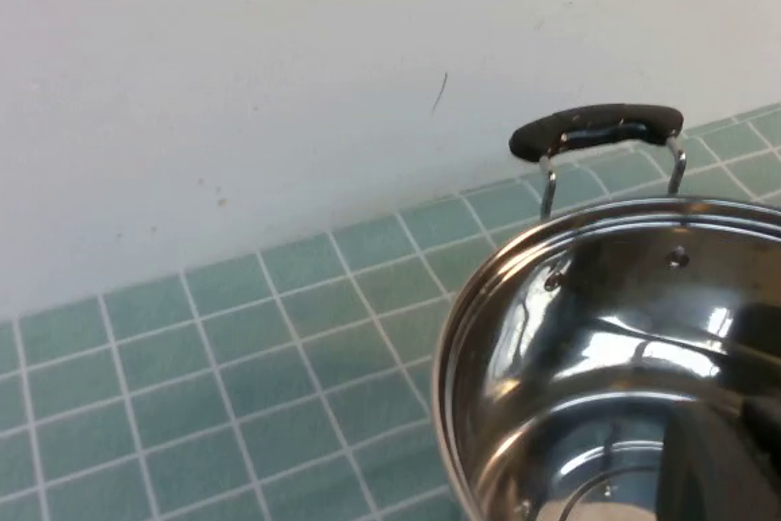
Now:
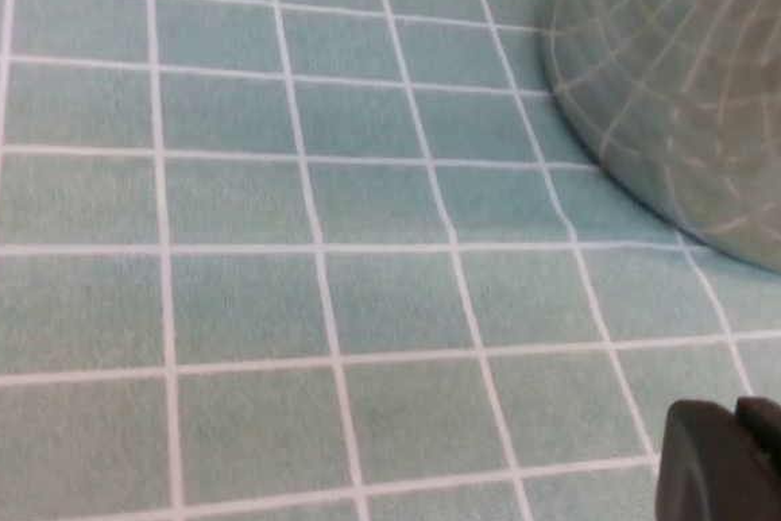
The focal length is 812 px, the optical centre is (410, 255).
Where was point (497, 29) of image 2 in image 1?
out of view
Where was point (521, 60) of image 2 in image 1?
out of view
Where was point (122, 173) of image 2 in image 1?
out of view
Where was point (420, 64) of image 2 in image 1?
out of view
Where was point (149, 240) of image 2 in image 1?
out of view
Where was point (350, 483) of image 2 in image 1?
out of view
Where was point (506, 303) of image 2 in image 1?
out of view
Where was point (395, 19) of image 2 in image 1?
out of view
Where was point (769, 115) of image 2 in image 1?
out of view
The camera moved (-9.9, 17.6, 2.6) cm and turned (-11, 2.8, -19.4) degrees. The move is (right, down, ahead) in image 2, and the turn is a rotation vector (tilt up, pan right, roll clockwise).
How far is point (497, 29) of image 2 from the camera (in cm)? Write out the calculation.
Same point in image 1: out of view, so can't triangulate
Depth by eye: about 37.7 cm
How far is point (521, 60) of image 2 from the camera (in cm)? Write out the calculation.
Same point in image 1: out of view, so can't triangulate
Depth by eye: about 36.9 cm
